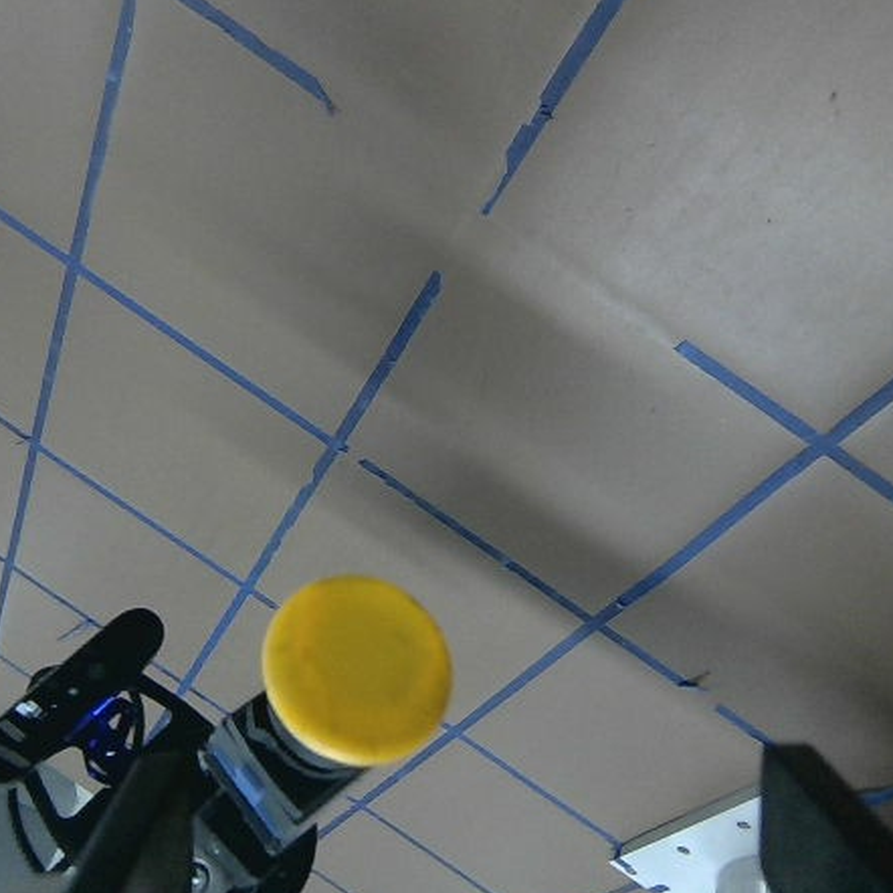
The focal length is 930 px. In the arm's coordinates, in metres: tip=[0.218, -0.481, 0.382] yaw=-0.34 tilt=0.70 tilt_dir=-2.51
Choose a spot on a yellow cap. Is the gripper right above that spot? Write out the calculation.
Yellow cap: at (358, 675)
Spot straight below the gripper: (775, 103)
Error right in the picture ≈ -0.057 m
Error up in the picture ≈ -0.074 m
Picture right, in the arm's axes = (cos(yaw), sin(yaw)) = (cos(-0.34), sin(-0.34)) = (0.943, -0.333)
Picture up, in the arm's axes = (-sin(yaw), cos(yaw)) = (0.333, 0.943)
Move = error right * picture right + error up * picture up = -0.057 * (0.943, -0.333) + (-0.074) * (0.333, 0.943) = (-0.078, -0.051) m
New position = tip + move = (0.218, -0.481) + (-0.078, -0.051) = (0.140, -0.532) m
Length of the move = sqrt((-0.078)^2 + (-0.051)^2) = 0.093 m
Lined up (within 0.02 m)? 0.093 >= 0.02, so no
